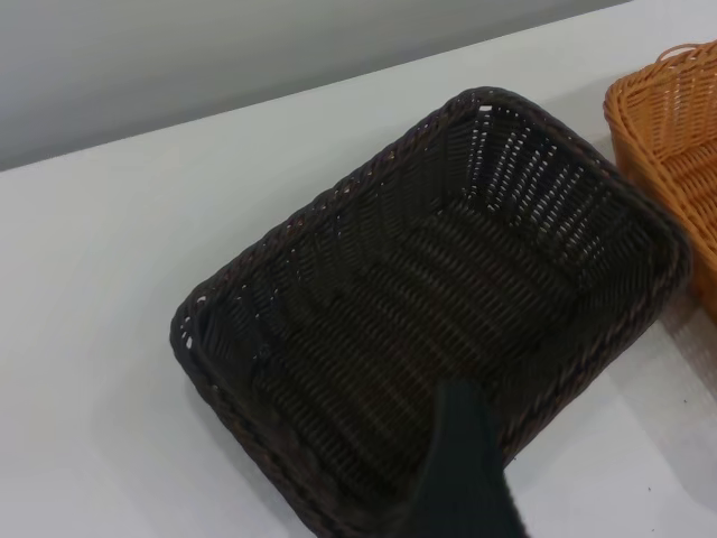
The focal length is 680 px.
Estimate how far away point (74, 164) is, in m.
0.601
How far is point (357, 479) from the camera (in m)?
0.458
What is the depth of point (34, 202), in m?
0.581
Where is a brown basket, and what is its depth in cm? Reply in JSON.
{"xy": [489, 254], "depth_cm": 54.4}
